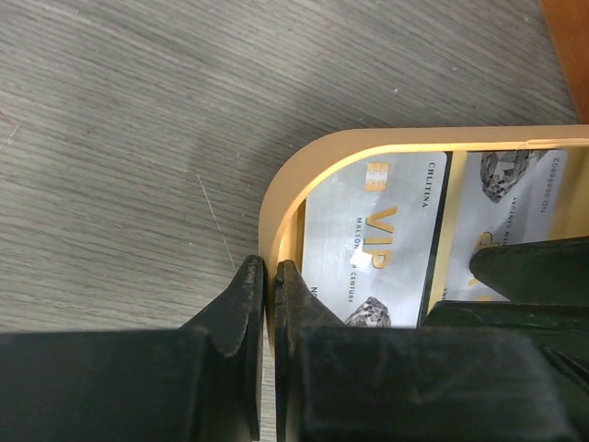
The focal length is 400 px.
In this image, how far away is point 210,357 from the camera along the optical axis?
3.9cm

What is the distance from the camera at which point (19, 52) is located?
5.21 inches

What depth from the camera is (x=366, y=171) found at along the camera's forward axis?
0.153 m

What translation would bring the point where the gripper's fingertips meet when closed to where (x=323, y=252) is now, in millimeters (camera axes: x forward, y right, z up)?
(12, 22, 6)

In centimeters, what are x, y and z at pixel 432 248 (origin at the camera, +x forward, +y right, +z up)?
(17.3, 5.9, -1.2)

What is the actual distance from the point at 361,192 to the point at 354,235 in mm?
18

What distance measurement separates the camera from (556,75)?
0.699ft

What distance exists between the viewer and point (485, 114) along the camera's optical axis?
0.204 metres

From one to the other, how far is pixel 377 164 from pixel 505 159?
0.195 ft

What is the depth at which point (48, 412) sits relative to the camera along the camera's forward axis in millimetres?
29

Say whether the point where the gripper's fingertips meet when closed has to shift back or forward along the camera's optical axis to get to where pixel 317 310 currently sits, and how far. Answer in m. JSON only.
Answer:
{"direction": "back", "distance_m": 0.053}

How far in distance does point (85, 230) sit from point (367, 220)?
0.370 feet

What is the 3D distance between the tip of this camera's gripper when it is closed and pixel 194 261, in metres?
0.040

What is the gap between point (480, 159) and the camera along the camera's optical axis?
6.53 inches

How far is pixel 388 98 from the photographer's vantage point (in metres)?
0.184

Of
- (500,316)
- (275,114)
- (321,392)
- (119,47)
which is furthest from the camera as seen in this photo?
(275,114)

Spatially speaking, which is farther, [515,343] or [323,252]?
[323,252]

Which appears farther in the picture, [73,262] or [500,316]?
[73,262]

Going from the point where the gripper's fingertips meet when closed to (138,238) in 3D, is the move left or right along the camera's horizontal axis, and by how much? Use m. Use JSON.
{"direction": "left", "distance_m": 0.054}

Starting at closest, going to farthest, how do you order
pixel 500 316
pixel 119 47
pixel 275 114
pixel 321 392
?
pixel 321 392 < pixel 500 316 < pixel 119 47 < pixel 275 114

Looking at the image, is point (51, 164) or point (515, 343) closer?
point (515, 343)

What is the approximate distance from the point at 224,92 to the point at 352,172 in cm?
6.1

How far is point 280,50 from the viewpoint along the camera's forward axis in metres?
0.162

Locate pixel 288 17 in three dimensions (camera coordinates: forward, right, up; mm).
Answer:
(161, -3, 82)

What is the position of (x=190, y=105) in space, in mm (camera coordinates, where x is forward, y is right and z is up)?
(156, -41, 46)

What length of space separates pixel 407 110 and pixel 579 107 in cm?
10.5

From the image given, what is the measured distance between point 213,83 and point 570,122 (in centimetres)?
19.5
